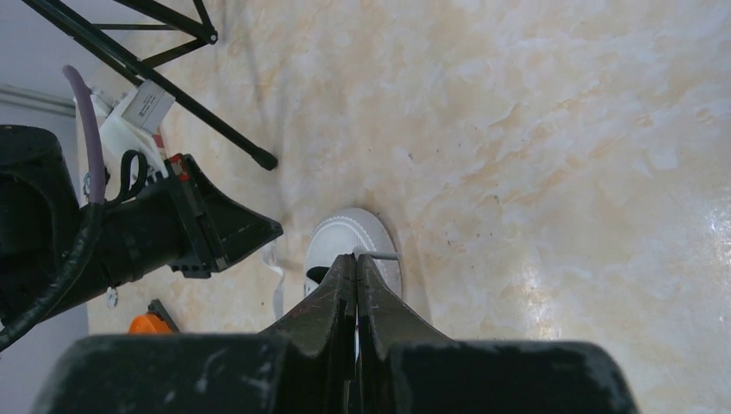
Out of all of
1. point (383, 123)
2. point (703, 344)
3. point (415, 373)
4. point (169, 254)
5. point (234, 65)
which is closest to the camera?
point (415, 373)

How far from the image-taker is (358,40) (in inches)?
14.50

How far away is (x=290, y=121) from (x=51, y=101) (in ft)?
2.294

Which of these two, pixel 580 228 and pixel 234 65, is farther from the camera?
pixel 234 65

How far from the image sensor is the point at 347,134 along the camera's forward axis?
0.371 meters

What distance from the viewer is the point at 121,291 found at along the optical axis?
0.632 metres

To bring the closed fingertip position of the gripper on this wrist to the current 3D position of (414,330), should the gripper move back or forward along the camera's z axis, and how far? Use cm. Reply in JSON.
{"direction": "back", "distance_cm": 7.3}

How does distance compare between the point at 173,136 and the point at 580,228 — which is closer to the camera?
the point at 580,228

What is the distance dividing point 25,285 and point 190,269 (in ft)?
0.342

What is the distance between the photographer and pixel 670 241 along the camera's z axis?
22.7 cm

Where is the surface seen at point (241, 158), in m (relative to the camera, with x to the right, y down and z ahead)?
(-0.154, -0.064, 0.464)

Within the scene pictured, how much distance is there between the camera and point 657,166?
0.232 meters

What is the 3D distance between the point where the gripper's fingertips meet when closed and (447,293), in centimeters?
17.9

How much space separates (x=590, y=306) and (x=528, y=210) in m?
0.076

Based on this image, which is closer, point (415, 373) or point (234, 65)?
point (415, 373)

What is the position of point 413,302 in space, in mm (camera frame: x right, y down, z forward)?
(41, 81, 324)

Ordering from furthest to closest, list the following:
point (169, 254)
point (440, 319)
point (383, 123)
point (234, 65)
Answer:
point (234, 65)
point (383, 123)
point (440, 319)
point (169, 254)

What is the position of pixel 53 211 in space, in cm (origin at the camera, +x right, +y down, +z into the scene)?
(-17.9, 0.1, 21.2)

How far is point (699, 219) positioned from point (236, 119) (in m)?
0.459

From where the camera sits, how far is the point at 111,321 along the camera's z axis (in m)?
0.650

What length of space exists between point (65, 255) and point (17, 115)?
0.765 meters

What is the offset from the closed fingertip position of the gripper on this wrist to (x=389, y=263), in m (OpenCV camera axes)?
(0.024, 0.025, 0.168)

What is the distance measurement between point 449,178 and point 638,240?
0.136 metres

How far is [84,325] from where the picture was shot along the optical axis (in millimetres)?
735

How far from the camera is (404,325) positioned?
0.259ft

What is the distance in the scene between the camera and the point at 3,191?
19.2 cm

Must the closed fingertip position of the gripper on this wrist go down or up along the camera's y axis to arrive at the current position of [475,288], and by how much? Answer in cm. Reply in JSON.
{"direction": "down", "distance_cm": 4.2}
